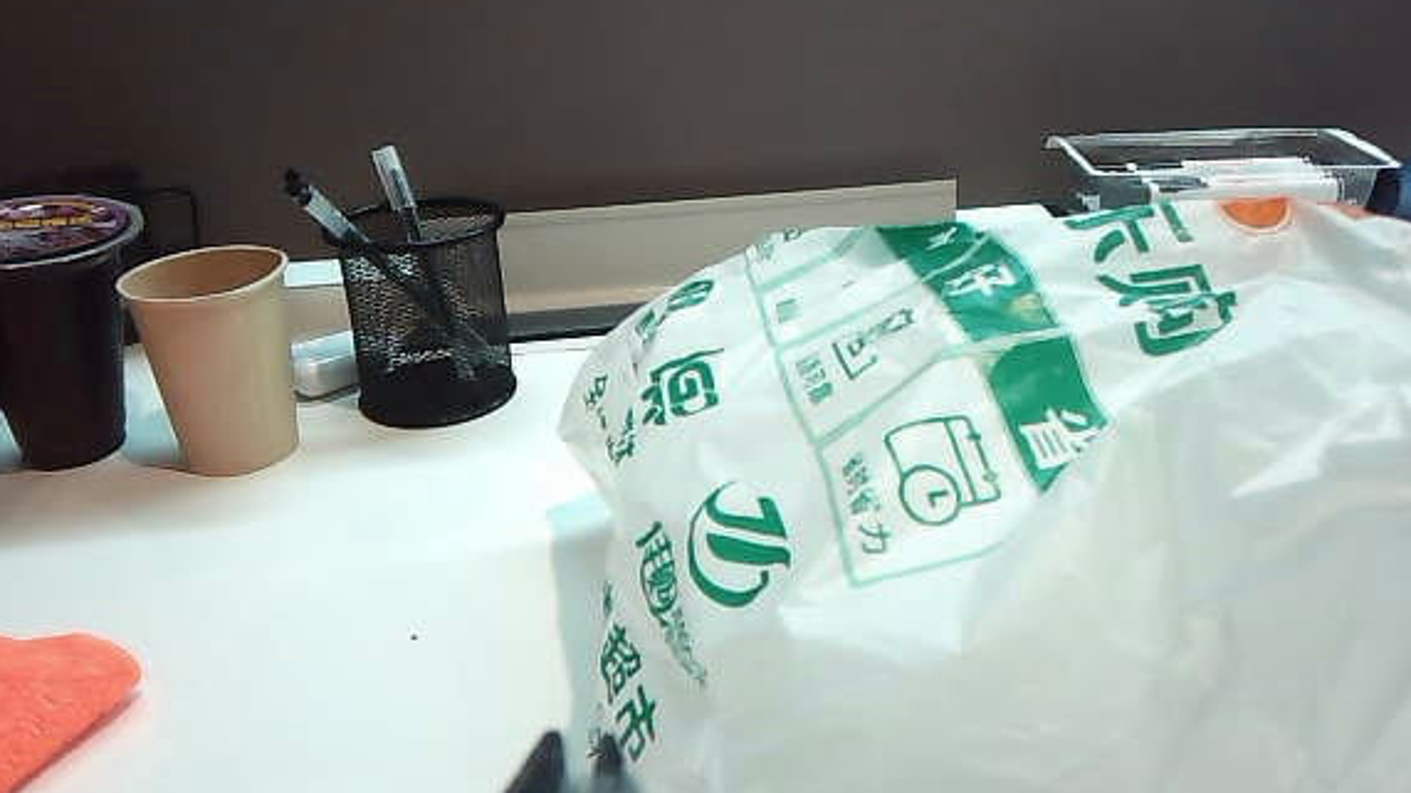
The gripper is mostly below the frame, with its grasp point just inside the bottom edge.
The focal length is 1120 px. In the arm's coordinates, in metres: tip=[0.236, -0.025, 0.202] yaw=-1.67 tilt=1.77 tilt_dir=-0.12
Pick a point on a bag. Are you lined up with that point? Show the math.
Bag: at (1036, 549)
Going straight down, the gripper lands: below the picture
Error right in the picture: about 0.068 m
Error up in the picture: about 0.099 m
Picture right, in the arm's axes = (cos(yaw), sin(yaw)) = (cos(-1.67), sin(-1.67)) = (-0.099, -0.995)
Picture up, in the arm's axes = (-sin(yaw), cos(yaw)) = (0.995, -0.099)
Move = error right * picture right + error up * picture up = 0.068 * (-0.099, -0.995) + 0.099 * (0.995, -0.099) = (0.092, -0.077) m
Target = tip + move = (0.236, -0.025) + (0.092, -0.077) = (0.328, -0.102) m
Distance to move = sqrt(0.092^2 + (-0.077)^2) = 0.120 m
Lined up (within 0.02 m)? 0.120 >= 0.02, so no
